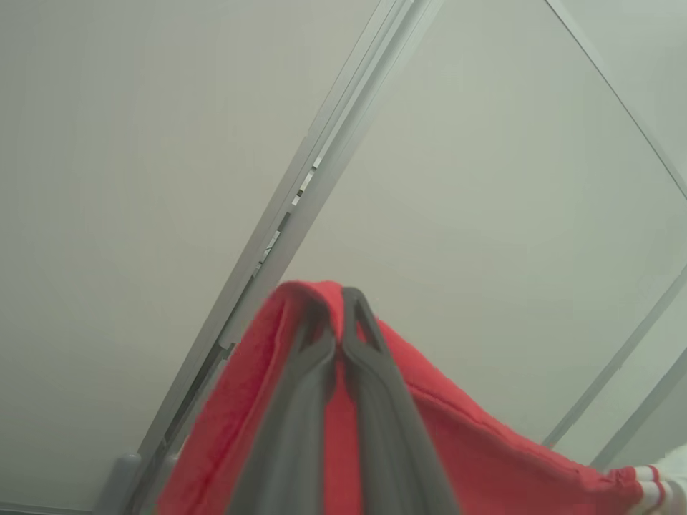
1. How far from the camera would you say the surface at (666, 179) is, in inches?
29.7 inches.
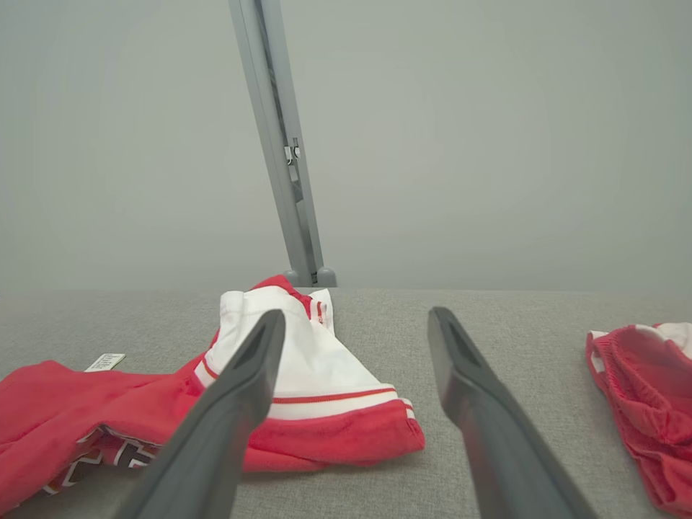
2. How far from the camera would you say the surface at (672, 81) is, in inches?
18.5 inches.
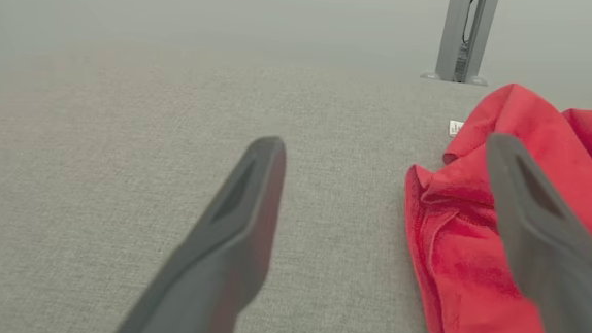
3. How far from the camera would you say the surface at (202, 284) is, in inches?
3.0 inches.
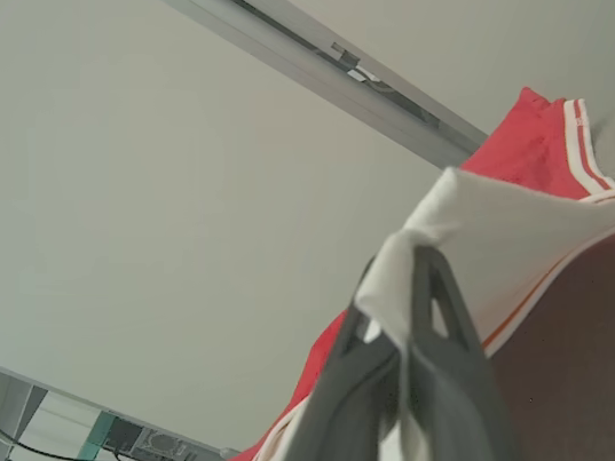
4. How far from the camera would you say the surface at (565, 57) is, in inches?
22.3 inches.
